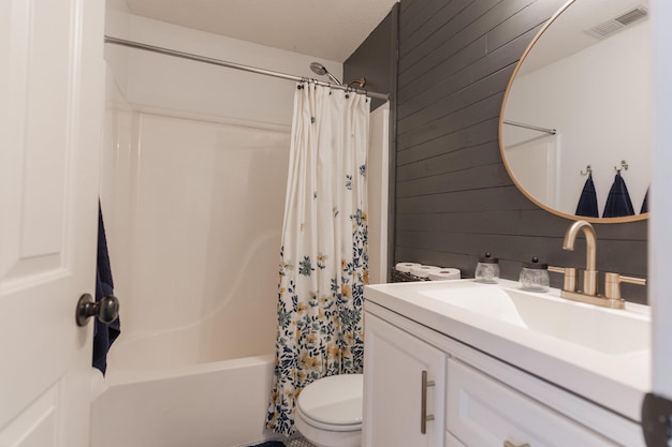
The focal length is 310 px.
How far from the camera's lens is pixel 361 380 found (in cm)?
145

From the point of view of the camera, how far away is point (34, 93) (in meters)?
0.47

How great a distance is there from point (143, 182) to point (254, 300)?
1.09m

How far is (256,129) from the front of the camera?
228cm

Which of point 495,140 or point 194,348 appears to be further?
point 194,348

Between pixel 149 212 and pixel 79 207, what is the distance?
1.60 meters

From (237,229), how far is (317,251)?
856 millimetres

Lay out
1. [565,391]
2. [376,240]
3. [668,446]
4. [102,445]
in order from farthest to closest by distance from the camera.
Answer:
[376,240] > [102,445] > [565,391] > [668,446]

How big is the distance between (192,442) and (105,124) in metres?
1.57

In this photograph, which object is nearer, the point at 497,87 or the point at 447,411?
the point at 447,411

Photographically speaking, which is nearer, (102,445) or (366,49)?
(102,445)

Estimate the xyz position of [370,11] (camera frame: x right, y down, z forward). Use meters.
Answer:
(0.21, -1.27, 1.87)

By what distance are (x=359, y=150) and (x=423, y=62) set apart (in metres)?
0.55

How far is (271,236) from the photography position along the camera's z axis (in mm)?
2324

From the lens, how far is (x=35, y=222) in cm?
48

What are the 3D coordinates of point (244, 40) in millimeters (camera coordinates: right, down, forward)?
(-656, -1308, 2220)

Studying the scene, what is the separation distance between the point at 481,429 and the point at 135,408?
1.38 meters

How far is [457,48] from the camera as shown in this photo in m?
1.37

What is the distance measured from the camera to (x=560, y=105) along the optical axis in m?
0.96

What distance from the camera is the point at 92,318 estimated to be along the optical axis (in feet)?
2.31

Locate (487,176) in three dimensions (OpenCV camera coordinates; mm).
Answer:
(578, -179, 1188)

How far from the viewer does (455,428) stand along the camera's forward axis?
0.62m

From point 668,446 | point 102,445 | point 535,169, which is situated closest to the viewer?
point 668,446
